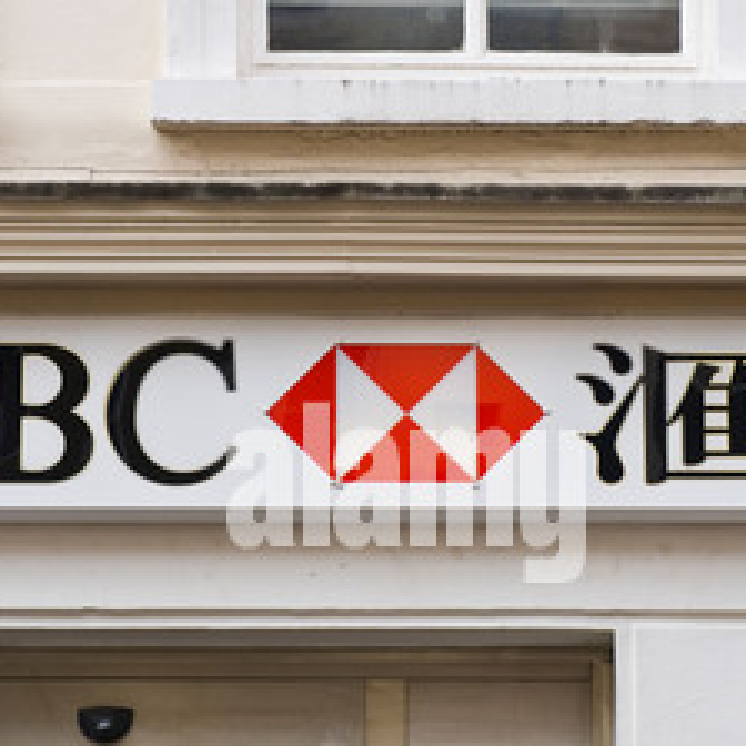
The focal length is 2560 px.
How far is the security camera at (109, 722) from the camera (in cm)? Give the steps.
Opposite edges: (76, 723), (134, 723)
True span ≈ 21.3 cm
Span in the image = 134 - 76 = 58 px
Distance from the camera = focal length * true span / span in the image = 2560 * 21.3 / 58 = 940.1 cm
